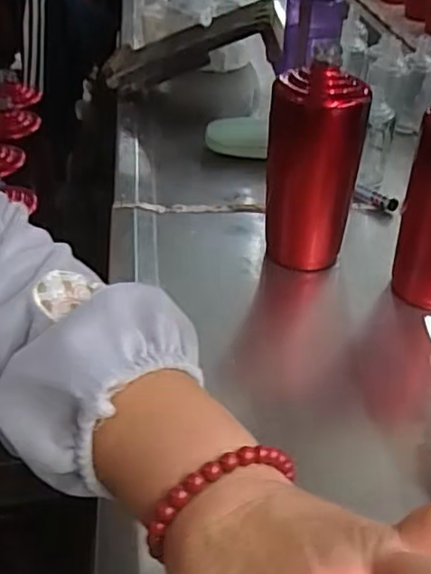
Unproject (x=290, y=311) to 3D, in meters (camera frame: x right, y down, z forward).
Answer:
(0.074, 0.025, 0.603)

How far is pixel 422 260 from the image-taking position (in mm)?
530

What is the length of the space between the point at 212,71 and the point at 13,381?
853 mm

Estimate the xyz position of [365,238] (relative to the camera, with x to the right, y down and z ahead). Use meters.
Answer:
(0.167, -0.054, 0.677)

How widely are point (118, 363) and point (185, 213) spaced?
1.393 feet

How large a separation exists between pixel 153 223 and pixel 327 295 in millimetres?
201

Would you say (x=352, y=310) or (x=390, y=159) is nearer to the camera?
(x=352, y=310)

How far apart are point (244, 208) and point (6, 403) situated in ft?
1.488

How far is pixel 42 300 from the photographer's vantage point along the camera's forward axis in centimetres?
29.5

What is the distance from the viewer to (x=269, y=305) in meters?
0.615

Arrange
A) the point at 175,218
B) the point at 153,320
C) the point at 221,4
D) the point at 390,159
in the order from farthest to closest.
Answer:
the point at 221,4, the point at 390,159, the point at 175,218, the point at 153,320

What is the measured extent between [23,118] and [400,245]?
1.762 ft

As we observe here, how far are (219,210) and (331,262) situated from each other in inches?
5.93

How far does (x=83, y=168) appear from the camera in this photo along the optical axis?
53.71 inches

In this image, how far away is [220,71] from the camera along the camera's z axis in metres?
1.025

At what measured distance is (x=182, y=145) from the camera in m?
0.806

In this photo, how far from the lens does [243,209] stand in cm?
68.3

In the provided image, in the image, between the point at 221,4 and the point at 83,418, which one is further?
the point at 221,4

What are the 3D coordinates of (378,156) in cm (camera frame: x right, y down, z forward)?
(19.6, -15.7, 73.6)

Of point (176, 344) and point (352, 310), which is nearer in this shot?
point (176, 344)

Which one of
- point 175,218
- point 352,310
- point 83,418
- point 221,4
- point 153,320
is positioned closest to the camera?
point 83,418

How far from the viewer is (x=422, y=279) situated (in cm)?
53.6

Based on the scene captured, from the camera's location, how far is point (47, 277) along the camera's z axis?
30.4cm
